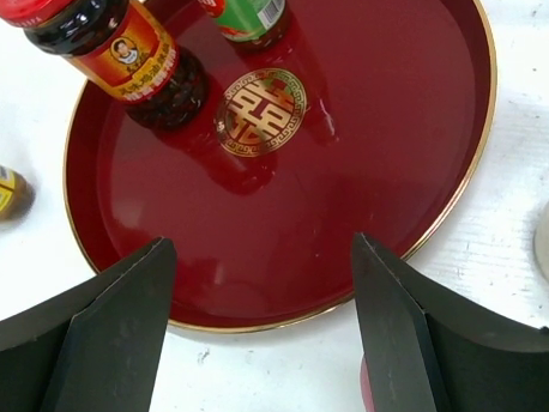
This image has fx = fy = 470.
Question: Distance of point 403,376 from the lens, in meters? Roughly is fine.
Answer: Depth: 0.09 m.

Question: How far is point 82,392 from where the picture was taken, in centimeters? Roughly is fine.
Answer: I'd estimate 8 cm.

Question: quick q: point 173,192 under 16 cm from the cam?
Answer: nope

